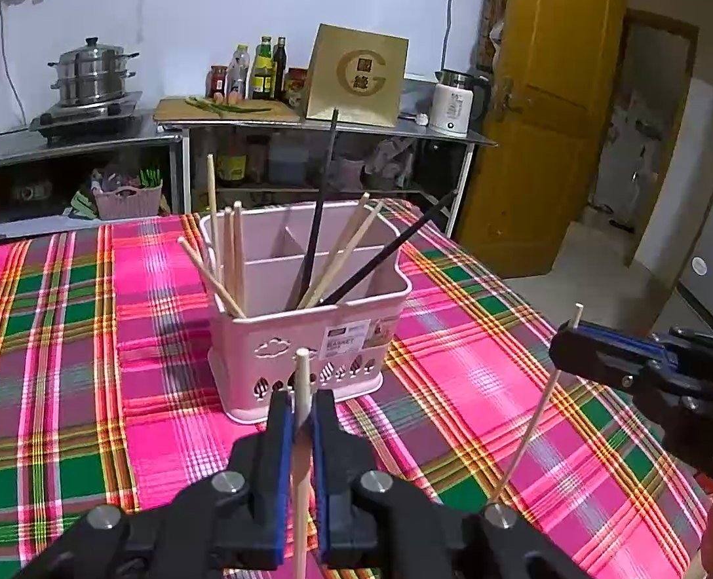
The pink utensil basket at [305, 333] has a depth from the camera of 0.279 m.
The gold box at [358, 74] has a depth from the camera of 1.117 m.
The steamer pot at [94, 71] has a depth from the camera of 0.900 m.
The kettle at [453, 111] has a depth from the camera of 1.297 m.
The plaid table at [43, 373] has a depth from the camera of 0.287 m.
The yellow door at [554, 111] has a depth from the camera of 1.538 m.
